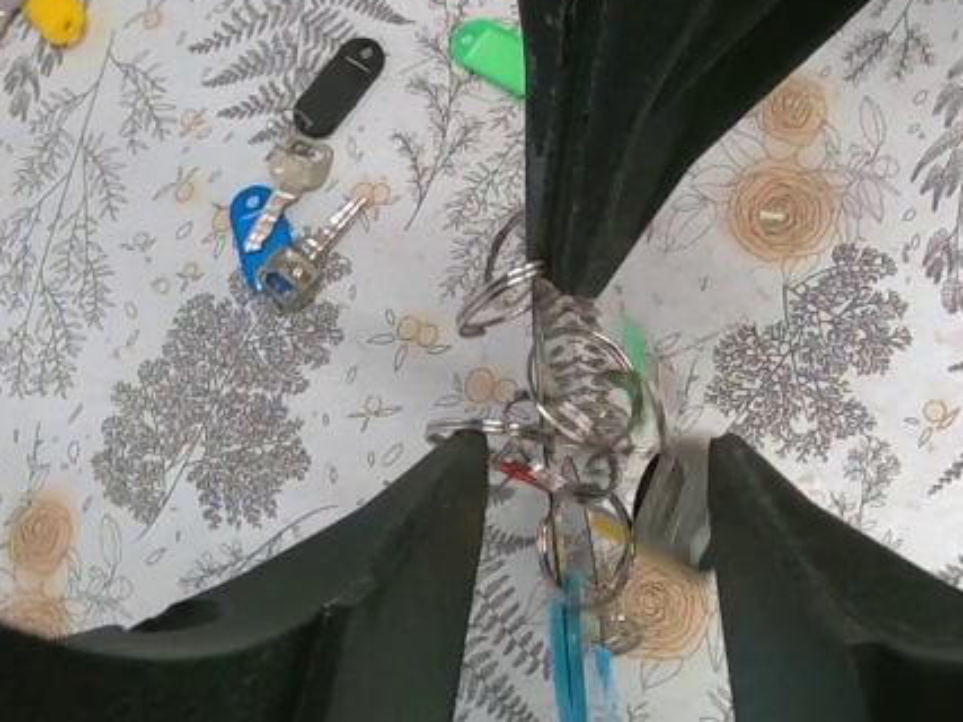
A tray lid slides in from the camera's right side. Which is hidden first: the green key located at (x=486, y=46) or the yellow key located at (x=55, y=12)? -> the green key
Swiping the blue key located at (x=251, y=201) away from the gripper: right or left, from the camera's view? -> left
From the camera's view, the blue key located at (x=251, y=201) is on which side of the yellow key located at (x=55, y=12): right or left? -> right
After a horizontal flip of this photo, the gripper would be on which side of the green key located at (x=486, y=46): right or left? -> left
